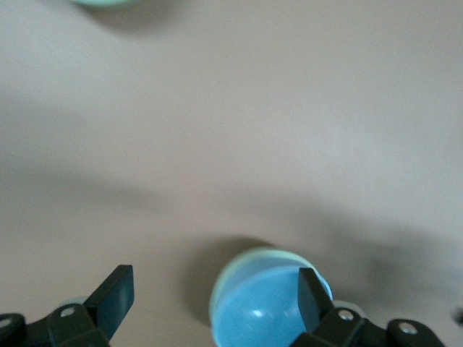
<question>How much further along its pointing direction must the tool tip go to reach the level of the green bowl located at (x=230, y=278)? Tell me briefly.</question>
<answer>The green bowl located at (x=230, y=278): 0.133 meters.</answer>
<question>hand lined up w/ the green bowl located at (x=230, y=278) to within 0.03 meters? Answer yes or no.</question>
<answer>No</answer>
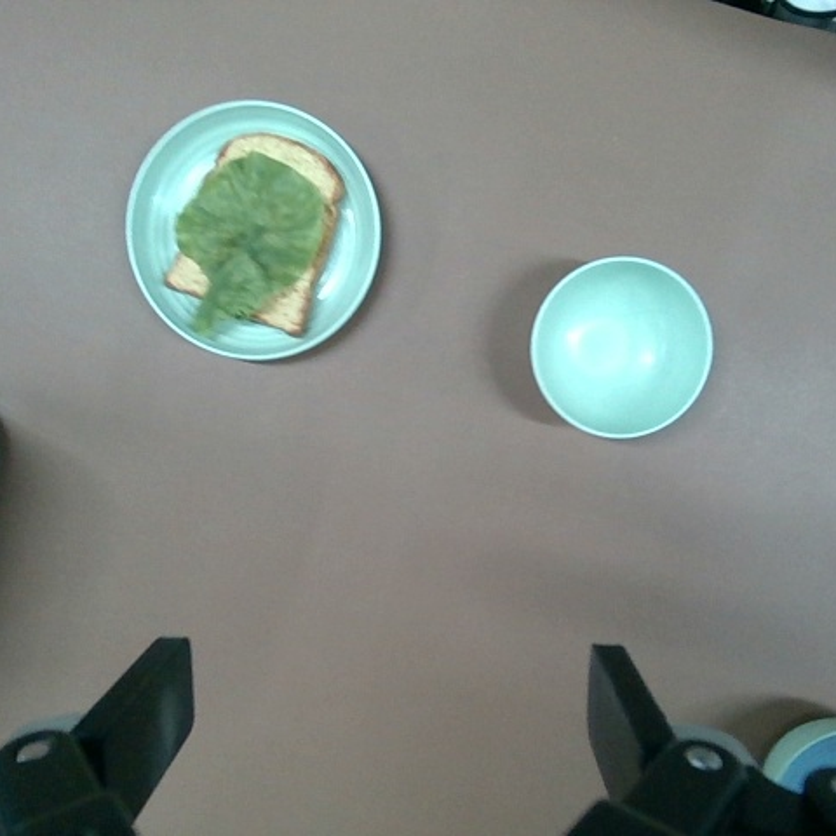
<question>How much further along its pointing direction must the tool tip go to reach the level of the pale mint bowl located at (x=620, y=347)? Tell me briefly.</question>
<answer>The pale mint bowl: 0.395 meters.</answer>
